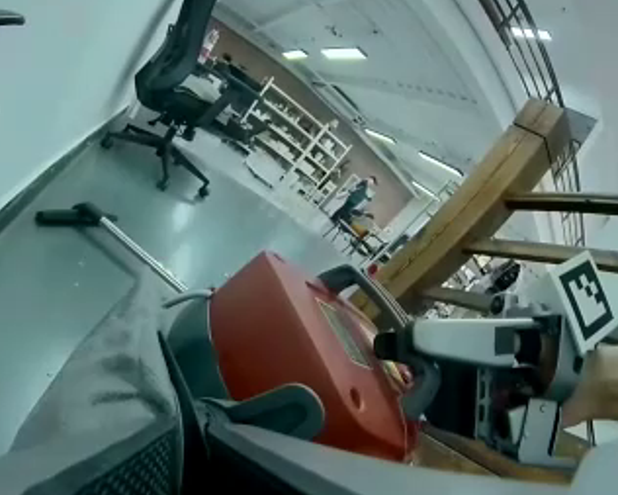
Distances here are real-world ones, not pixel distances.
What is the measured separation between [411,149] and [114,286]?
628.2cm

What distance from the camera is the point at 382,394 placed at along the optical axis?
0.194m

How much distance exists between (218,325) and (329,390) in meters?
0.090

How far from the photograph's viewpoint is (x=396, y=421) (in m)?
0.184

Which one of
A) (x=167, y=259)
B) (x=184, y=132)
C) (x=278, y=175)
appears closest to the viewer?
(x=167, y=259)

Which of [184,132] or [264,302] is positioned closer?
[264,302]

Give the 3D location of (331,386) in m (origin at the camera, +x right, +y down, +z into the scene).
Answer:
(0.015, 0.070, 0.148)

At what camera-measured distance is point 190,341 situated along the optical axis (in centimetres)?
19.7

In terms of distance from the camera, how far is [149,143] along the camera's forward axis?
1.399 metres

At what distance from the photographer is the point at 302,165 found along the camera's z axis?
18.255 feet

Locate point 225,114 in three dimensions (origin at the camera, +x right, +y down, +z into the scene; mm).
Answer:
(-365, -660, 1361)

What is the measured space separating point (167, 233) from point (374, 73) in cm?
524.0

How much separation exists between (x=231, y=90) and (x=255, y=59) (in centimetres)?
495.5

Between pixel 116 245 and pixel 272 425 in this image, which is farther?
pixel 116 245

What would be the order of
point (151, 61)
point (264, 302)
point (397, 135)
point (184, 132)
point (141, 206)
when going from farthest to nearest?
1. point (397, 135)
2. point (184, 132)
3. point (151, 61)
4. point (141, 206)
5. point (264, 302)

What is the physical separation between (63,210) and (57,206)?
7.9 cm

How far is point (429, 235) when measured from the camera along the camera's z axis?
3.684 ft

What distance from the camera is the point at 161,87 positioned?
1.132m

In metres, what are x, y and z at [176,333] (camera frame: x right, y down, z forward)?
(-0.103, 0.070, 0.213)

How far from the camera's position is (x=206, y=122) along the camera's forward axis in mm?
1297

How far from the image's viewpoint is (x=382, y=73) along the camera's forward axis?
4.865 m

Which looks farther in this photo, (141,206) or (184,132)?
(184,132)

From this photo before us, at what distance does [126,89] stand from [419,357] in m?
1.823
